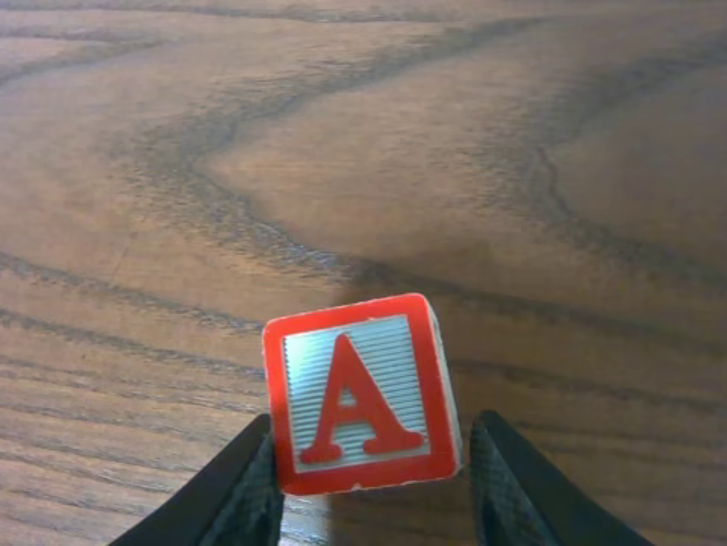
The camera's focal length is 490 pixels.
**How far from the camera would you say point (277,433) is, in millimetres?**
85 millimetres

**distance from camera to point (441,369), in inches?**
3.3 inches

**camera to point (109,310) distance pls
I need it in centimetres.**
12.9 centimetres

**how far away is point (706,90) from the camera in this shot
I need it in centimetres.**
11.2 centimetres

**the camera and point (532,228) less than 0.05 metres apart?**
no

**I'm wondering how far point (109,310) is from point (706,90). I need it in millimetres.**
156 millimetres

